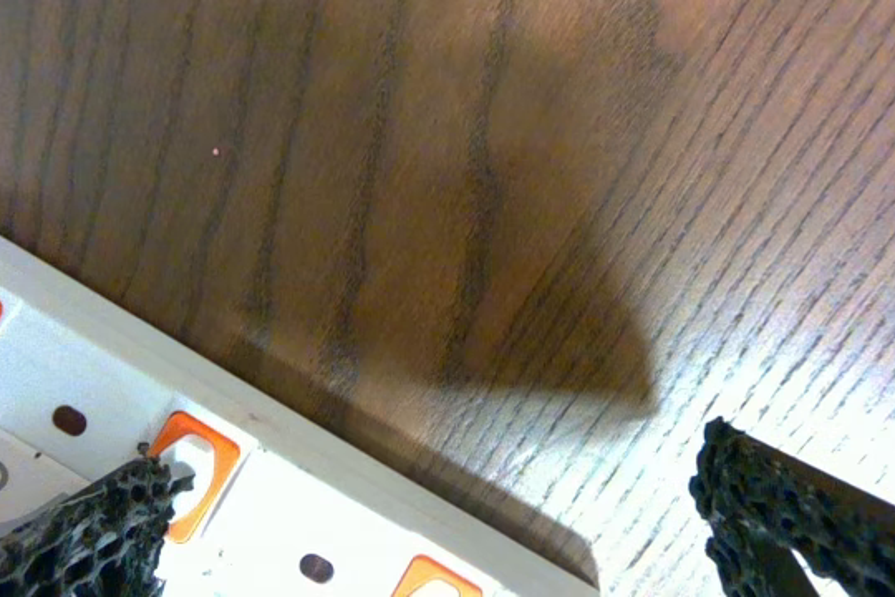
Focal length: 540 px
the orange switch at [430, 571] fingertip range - 19 mm
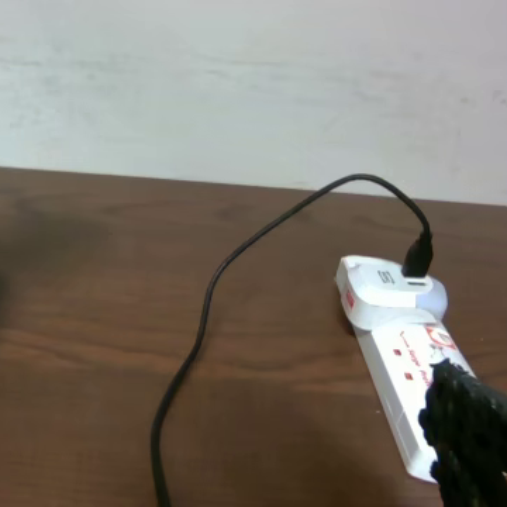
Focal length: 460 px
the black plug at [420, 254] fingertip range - 288 mm
